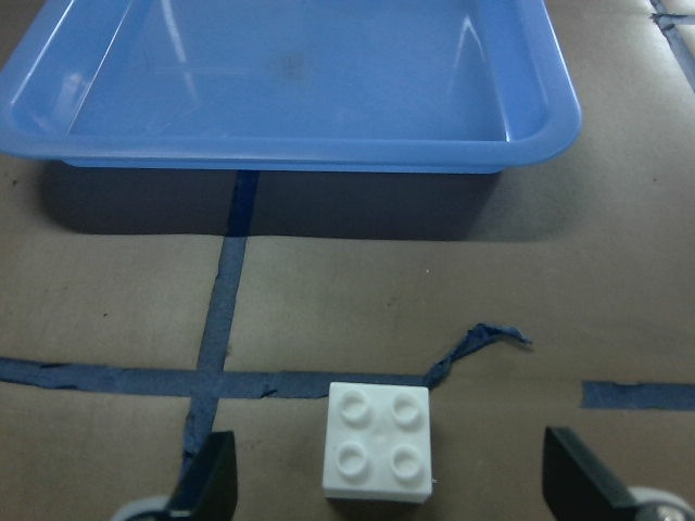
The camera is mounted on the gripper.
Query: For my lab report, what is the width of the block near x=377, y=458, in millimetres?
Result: 31mm
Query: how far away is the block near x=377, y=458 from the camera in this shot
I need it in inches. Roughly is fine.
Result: 6in
